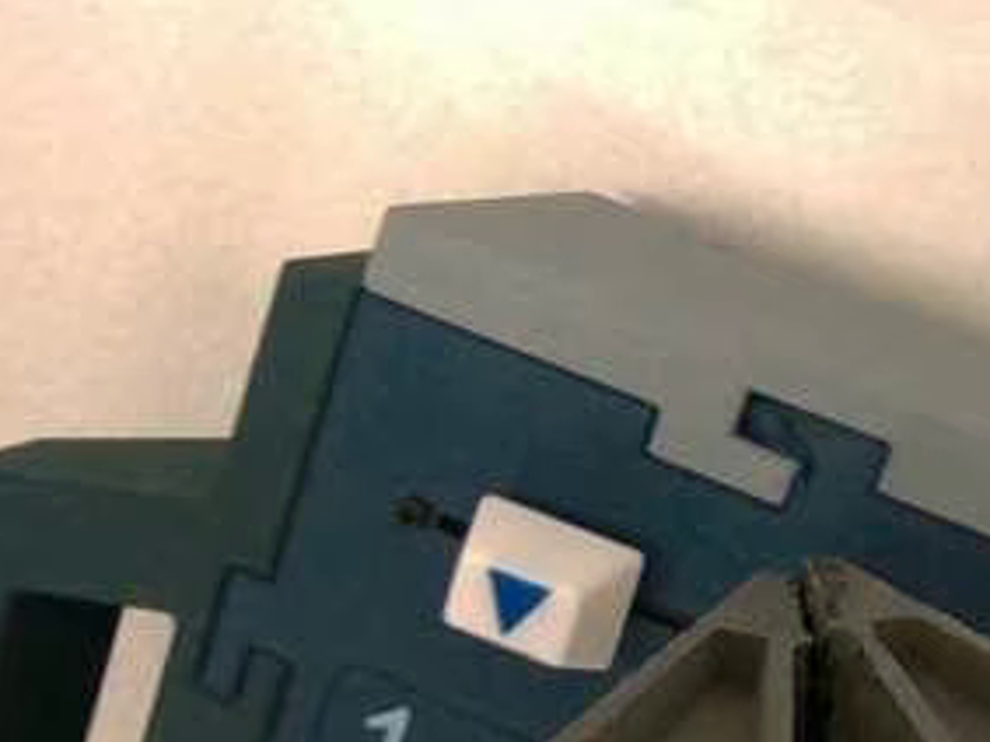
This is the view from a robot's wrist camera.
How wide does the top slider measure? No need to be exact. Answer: 2 centimeters
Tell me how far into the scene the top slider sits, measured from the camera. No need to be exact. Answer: 16 centimeters
